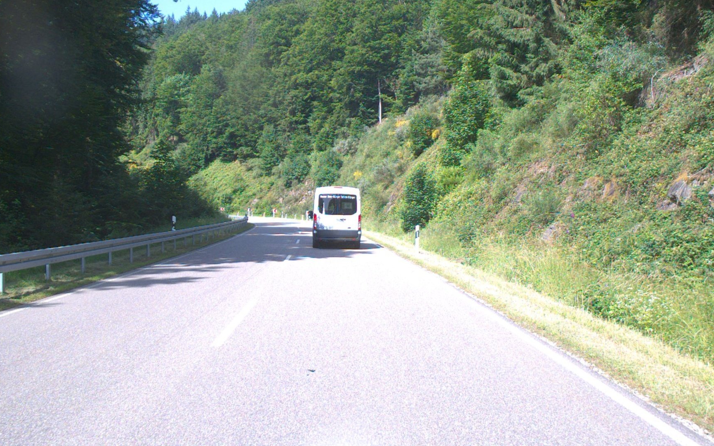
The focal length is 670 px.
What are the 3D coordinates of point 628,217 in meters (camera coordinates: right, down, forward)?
(7.26, -0.13, 17.70)

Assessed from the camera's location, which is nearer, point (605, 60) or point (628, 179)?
point (628, 179)

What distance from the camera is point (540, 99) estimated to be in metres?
36.4

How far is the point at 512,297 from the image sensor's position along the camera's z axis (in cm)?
1156

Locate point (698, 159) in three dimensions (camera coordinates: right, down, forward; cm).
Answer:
(854, -152, 1652)

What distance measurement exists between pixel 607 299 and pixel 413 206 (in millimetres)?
27588

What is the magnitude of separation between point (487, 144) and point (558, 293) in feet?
87.4

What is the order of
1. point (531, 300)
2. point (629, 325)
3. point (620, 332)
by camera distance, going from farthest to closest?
point (531, 300), point (629, 325), point (620, 332)

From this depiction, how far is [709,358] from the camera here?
802 cm

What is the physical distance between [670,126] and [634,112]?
1474mm

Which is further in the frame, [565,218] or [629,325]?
[565,218]

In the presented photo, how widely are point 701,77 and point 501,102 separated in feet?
85.1

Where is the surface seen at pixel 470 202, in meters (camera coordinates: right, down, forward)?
(5.59, -0.99, 32.70)

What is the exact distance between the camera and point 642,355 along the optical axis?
24.1ft

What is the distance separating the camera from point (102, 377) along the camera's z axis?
6.28m

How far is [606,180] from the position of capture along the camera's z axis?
847 inches

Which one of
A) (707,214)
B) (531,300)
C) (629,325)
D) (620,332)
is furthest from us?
(707,214)

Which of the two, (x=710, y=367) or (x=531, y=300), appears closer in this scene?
(x=710, y=367)

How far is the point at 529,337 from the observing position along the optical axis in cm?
840

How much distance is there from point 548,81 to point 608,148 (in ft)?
55.8

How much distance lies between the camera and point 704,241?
1256 centimetres

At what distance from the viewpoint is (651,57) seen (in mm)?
24153

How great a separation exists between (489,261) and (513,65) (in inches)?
914
